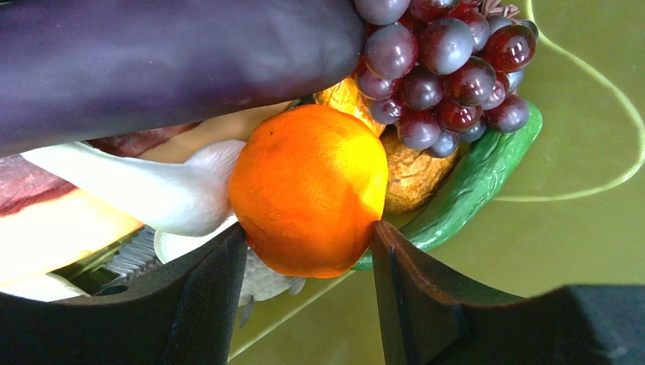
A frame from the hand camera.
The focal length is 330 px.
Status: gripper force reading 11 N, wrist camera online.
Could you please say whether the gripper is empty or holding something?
Holding something

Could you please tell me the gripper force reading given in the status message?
11 N

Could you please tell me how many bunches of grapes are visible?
One bunch

Depth order question: does the point at (570, 320) come after the round orange toy fruit located at (307, 182) going away from the camera?
Nope.

Depth estimate for the long glossy purple toy vegetable located at (167, 53), please. [meters] A rough figure will do. Answer in a sentence.
The camera is 0.10 meters from the long glossy purple toy vegetable located at (167, 53).

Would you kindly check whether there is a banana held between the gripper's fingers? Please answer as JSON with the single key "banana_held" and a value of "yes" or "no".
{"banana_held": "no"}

